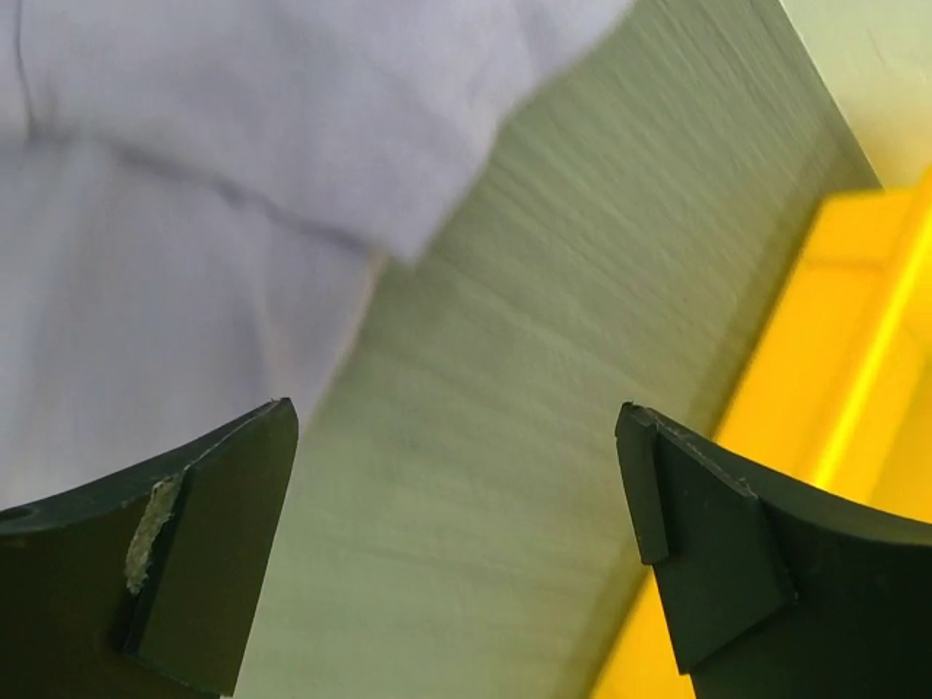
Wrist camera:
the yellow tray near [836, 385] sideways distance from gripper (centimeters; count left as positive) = -17.3
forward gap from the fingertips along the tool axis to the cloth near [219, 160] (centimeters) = 5.9
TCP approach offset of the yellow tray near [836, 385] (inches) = 2.9
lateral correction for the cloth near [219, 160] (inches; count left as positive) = 2.6
